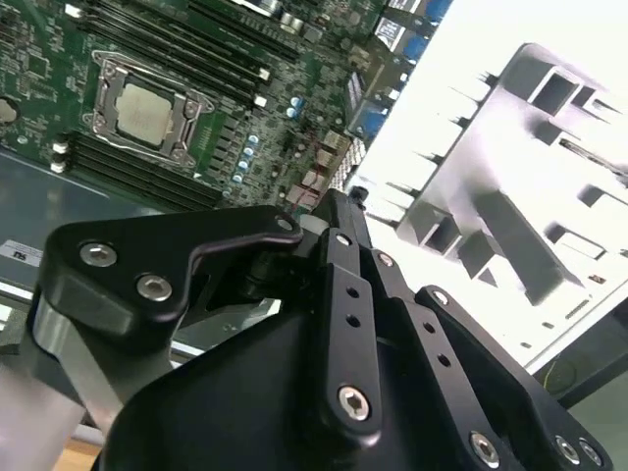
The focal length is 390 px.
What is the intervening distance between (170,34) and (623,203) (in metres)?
0.429

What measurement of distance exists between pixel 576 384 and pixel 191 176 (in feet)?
6.800

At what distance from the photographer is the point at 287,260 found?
0.372 ft

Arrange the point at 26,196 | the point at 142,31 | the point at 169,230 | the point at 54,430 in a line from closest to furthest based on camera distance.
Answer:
1. the point at 169,230
2. the point at 142,31
3. the point at 26,196
4. the point at 54,430

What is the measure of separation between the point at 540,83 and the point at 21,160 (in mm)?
447

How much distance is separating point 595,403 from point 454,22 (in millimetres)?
2166

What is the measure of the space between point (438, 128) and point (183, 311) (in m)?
0.328

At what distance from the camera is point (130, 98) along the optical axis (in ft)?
1.052

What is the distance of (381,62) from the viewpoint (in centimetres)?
21.1

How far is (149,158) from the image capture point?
0.355m

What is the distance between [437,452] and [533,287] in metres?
0.250

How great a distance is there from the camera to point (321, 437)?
0.061 metres

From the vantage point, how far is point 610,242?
0.398 m

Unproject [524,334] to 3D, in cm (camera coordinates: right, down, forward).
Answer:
(26.5, 12.7, 48.2)

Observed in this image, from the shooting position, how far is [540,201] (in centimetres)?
37.7

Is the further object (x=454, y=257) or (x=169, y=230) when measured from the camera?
(x=454, y=257)

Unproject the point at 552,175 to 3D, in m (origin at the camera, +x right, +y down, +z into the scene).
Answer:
(0.226, -0.054, 0.363)

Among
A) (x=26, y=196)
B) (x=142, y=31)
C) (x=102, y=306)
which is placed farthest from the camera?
(x=26, y=196)

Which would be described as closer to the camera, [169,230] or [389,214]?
[169,230]

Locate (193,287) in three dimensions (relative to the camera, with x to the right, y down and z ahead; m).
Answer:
(-0.029, 0.014, 0.096)

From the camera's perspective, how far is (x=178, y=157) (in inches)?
13.72

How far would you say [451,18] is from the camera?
15.6cm

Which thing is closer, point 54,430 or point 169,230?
point 169,230
